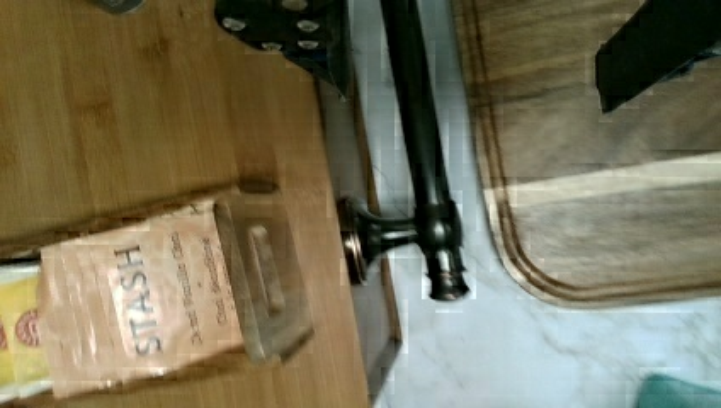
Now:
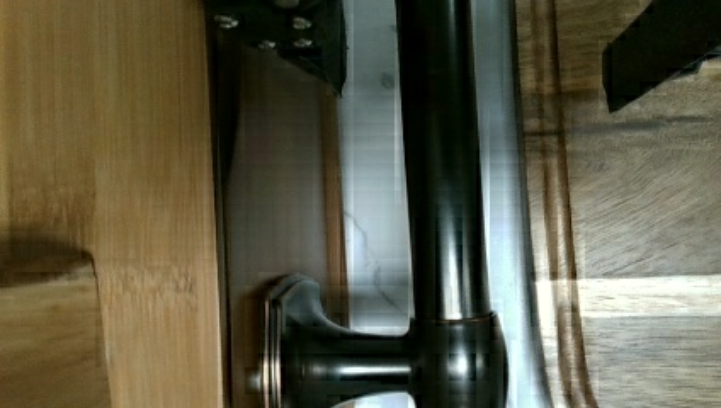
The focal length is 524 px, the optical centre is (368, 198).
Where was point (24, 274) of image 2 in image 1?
[264, 192]
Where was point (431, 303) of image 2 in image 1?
[423, 198]
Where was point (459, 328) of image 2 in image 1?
[437, 209]
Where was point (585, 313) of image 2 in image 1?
[513, 205]
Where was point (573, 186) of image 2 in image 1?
[499, 134]
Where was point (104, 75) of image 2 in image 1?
[273, 110]
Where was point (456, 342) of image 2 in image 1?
[435, 217]
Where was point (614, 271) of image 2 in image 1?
[526, 179]
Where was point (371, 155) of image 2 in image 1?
[383, 128]
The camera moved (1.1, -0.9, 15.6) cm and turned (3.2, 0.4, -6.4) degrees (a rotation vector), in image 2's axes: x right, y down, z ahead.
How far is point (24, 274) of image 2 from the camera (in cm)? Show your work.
Same point in image 1: (264, 192)
Lens distortion: small
Without the rotation = (264, 192) rotated by (-3.2, -0.4, 6.4) degrees = (260, 209)
Parallax in x = 260 − 24 = 236 px
Pixels from centre = 260 − 368 = -108 px
Depth = (focal length × move right − pixels from centre × move ahead) ÷ parallax = (524 × 1.1 − (-108) × 15.6) ÷ 236 = (576.4 − (-1684.8)) ÷ 236 = 2261.2 ÷ 236 = 9.6 cm
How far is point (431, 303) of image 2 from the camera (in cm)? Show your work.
Same point in image 1: (423, 198)
Lens distortion: small
Without the rotation = (423, 198) rotated by (-3.2, -0.4, 6.4) degrees = (417, 233)
Parallax in y = 233 − 303 = -70 px
Pixels from centre = 233 − 198 = 35 px
Depth = (focal length × move down − pixels from centre × move ahead) ÷ parallax = (524 × (-0.9) − 35 × 15.6) ÷ (-70) = (-471.6 − 546) ÷ (-70) = -1017.6 ÷ (-70) = 14.5 cm
